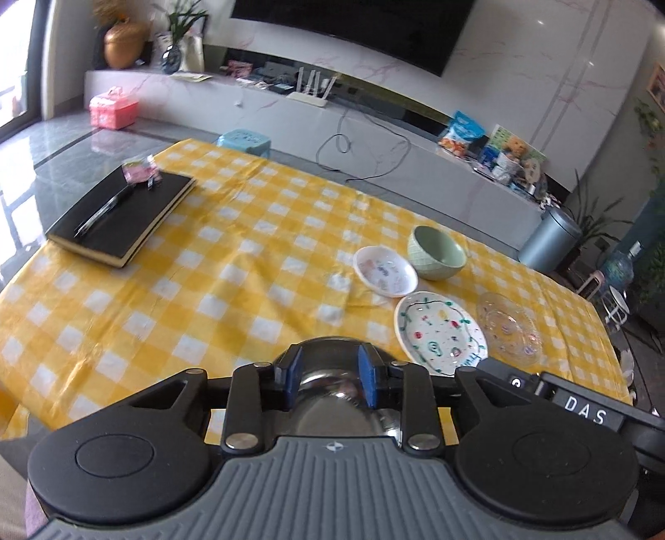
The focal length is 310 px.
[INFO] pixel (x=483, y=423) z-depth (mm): 62
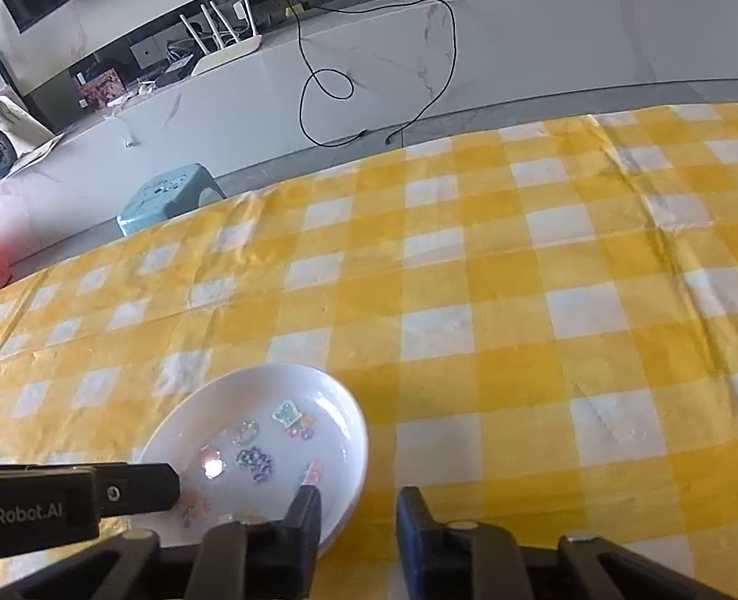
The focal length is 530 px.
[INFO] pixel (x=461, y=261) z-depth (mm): 246
